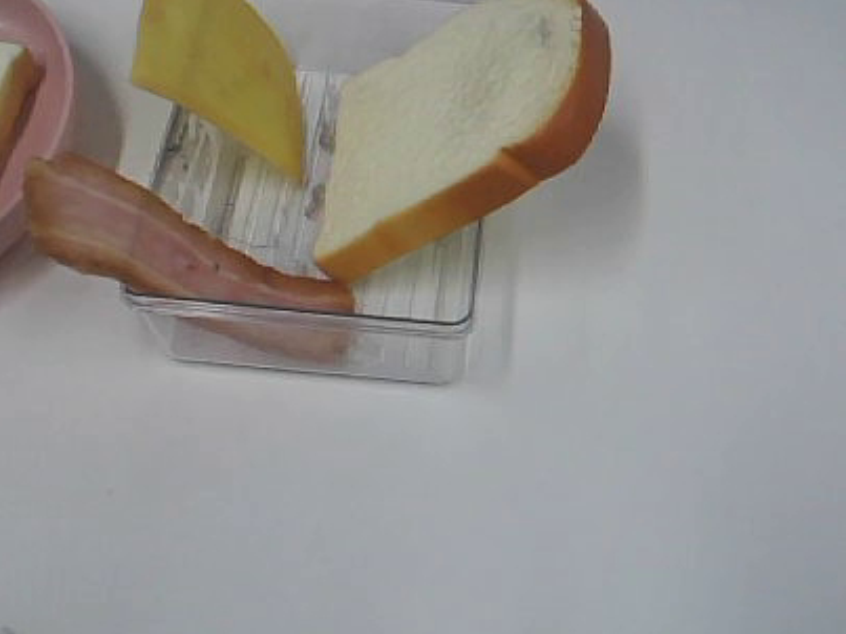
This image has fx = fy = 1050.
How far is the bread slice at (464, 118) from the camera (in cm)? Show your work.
Actual size ≈ 13.0 cm
Opposite edges: (325, 202), (606, 34)
Size in the image = sqrt((606 - 325)^2 + (202 - 34)^2) = 327 px
Depth = focal length * actual size / size in the image = 1050 * 13.0 / 327 = 41.7 cm
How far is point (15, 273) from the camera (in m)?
0.444
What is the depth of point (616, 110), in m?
0.494
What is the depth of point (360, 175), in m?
0.426
